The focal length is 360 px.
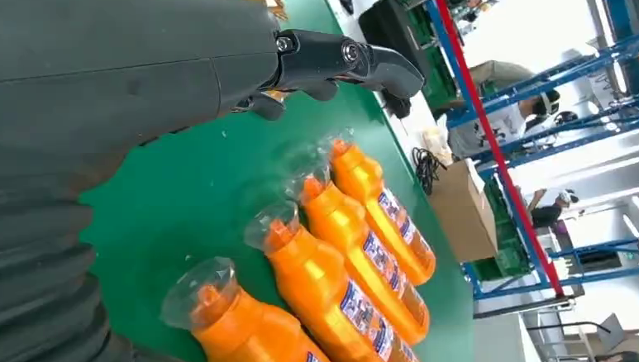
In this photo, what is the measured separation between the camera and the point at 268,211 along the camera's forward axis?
1.142ft

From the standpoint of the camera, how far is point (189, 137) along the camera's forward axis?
33.1cm

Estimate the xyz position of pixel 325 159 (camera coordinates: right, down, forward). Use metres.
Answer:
(0.009, -0.030, 0.503)

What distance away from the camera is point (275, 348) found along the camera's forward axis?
0.25 meters

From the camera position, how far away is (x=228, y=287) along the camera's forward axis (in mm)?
246

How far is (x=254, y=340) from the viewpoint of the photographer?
0.25 meters

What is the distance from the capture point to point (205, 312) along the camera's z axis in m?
0.24

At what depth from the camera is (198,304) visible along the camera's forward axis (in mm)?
236

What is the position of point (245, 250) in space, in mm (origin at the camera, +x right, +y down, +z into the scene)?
(-70, 67, 342)

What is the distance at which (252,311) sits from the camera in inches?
10.06

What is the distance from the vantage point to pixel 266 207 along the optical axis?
38.6 centimetres
